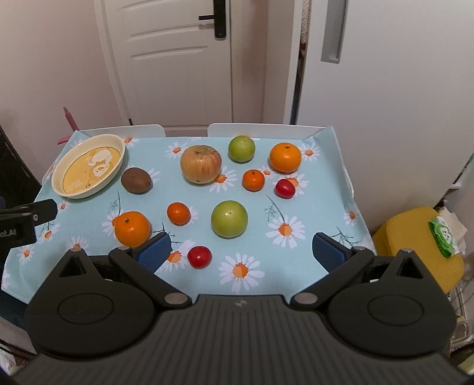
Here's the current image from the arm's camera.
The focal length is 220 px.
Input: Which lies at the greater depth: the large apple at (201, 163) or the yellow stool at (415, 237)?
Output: the yellow stool
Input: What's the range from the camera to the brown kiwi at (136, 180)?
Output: 0.365 metres
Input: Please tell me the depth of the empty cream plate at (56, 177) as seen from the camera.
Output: 0.377 metres
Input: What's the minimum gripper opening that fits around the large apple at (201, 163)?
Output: 0.071 metres
